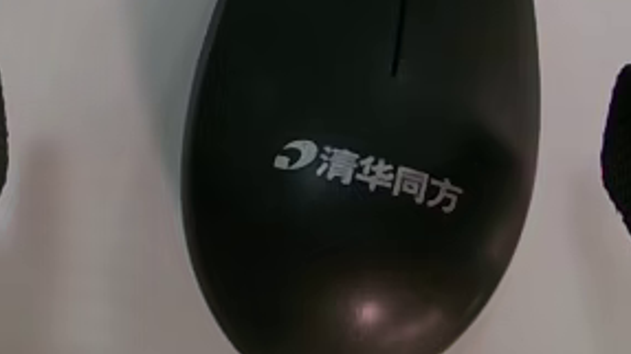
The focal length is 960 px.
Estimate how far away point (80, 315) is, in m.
0.174
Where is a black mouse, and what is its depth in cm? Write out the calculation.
Position in the image: (368, 111)
Opposite edges: (194, 92), (534, 153)
Span in the image = √((534 - 194)² + (153 - 92)²) = 345 px
True span ≈ 6.1 cm
Depth = focal length · true span / span in the image = 960 · 6.1 / 345 = 17.0 cm
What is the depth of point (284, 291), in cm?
15.5
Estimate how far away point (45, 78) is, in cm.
19.2
